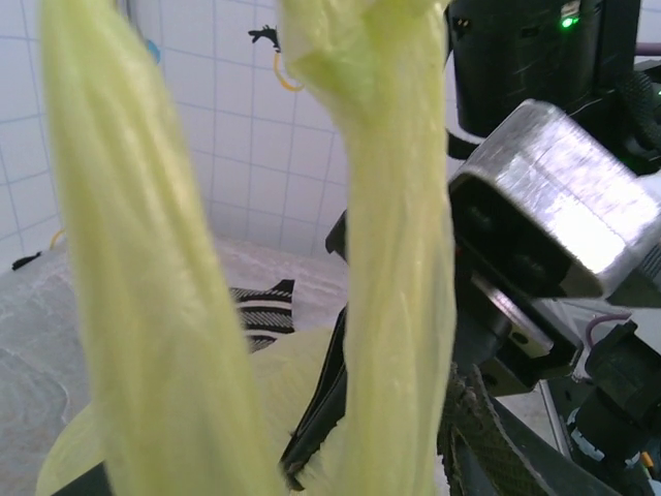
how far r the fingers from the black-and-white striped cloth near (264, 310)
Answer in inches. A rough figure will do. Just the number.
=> 18
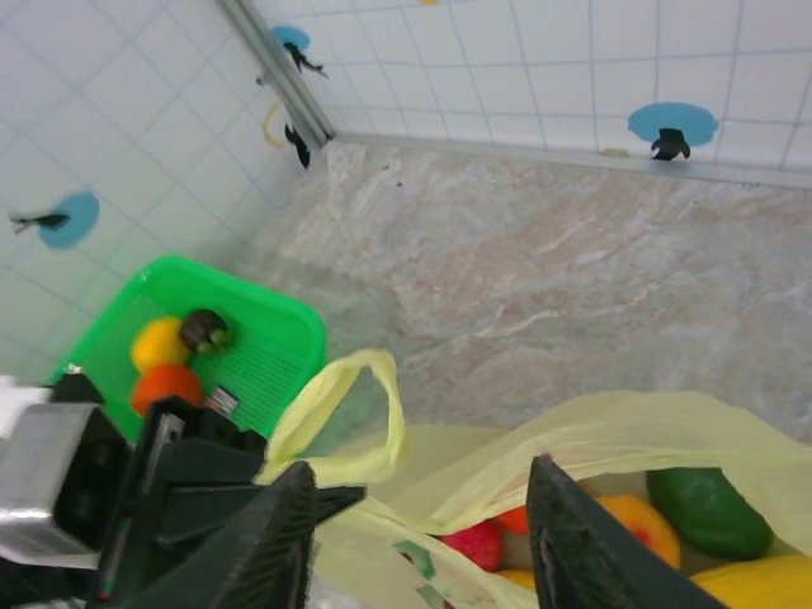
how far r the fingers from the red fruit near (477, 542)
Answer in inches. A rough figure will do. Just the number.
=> 12
